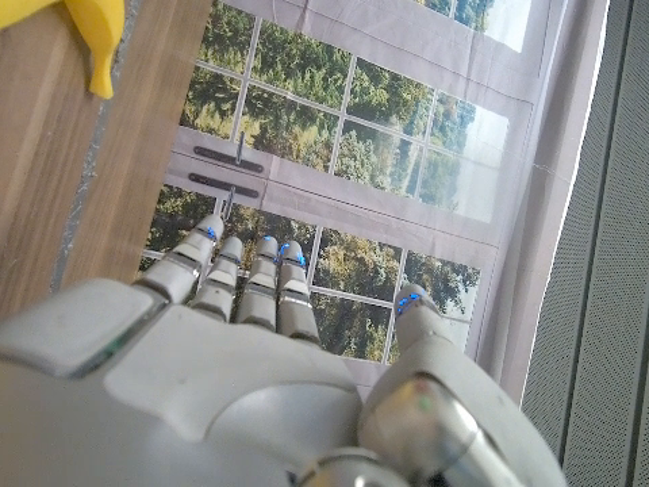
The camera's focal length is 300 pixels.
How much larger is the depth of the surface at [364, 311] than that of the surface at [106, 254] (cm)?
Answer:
28.8
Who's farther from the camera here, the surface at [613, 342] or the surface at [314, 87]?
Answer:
surface at [613, 342]
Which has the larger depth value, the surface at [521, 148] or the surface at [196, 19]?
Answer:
surface at [521, 148]
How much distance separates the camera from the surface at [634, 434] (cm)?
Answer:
105.4
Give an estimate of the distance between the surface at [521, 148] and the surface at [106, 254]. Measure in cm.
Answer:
85.8
